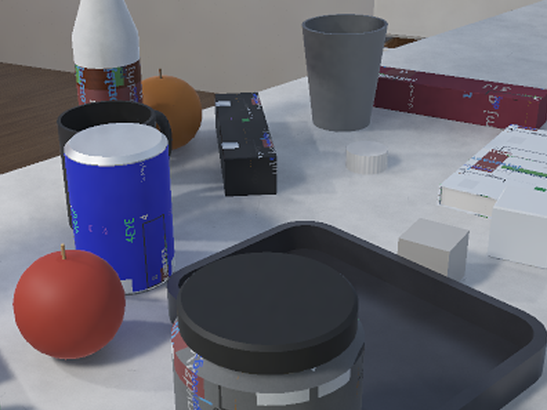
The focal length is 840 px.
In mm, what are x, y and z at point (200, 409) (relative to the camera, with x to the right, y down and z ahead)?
(-31, 88, 361)

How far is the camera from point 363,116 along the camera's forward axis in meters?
0.897

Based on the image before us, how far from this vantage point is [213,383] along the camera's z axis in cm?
34.9

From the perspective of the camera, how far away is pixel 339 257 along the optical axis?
647 millimetres

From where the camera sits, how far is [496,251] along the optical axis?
0.653 metres

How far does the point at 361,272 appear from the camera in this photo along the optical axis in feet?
2.068

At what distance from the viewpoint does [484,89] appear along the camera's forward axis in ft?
2.984

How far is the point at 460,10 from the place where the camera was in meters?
1.841

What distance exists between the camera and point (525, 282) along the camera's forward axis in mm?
626

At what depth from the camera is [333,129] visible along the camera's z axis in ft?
2.945
